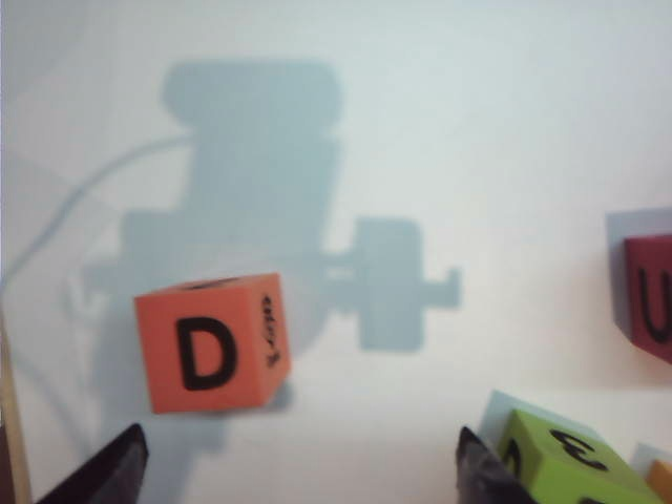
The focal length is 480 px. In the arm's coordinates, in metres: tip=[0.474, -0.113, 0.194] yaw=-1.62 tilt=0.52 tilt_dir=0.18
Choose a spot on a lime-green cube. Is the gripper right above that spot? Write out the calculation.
Lime-green cube: at (563, 466)
Going straight down, the gripper lands at: (362, 329)
Error right in the picture ≈ 0.084 m
Error up in the picture ≈ -0.042 m
Picture right, in the arm's axes = (cos(yaw), sin(yaw)) = (cos(-1.62), sin(-1.62)) = (-0.049, -0.999)
Picture up, in the arm's axes = (-sin(yaw), cos(yaw)) = (0.999, -0.049)
Move = error right × picture right + error up × picture up = 0.084 × (-0.049, -0.999) + (-0.042) × (0.999, -0.049) = (-0.046, -0.082) m
Goal = tip + move = (0.474, -0.113) + (-0.046, -0.082) = (0.428, -0.195) m
Length of the move = √((-0.046)² + (-0.082)²) = 0.094 m
Lined up (within 0.02 m)? 0.094 ≥ 0.02, so no
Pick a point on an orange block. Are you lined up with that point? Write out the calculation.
Orange block: at (213, 335)
Going straight down, the gripper lands at: (362, 329)
Error right in the picture ≈ -0.058 m
Error up in the picture ≈ 0.003 m
Picture right, in the arm's axes = (cos(yaw), sin(yaw)) = (cos(-1.62), sin(-1.62)) = (-0.049, -0.999)
Picture up, in the arm's axes = (-sin(yaw), cos(yaw)) = (0.999, -0.049)
Move = error right × picture right + error up × picture up = -0.058 × (-0.049, -0.999) + 0.003 × (0.999, -0.049) = (0.006, 0.058) m
Goal = tip + move = (0.474, -0.113) + (0.006, 0.058) = (0.480, -0.055) m
Length of the move = √(0.006² + 0.058²) = 0.058 m
Lined up (within 0.02 m)? 0.058 ≥ 0.02, so no
